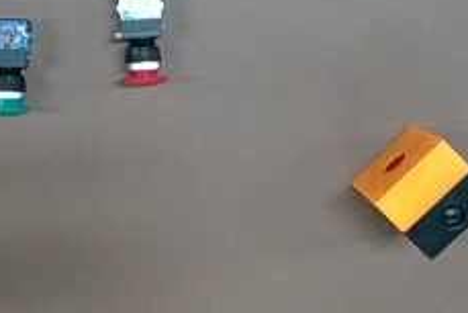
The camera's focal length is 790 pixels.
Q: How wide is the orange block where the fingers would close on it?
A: ~7.1 centimeters
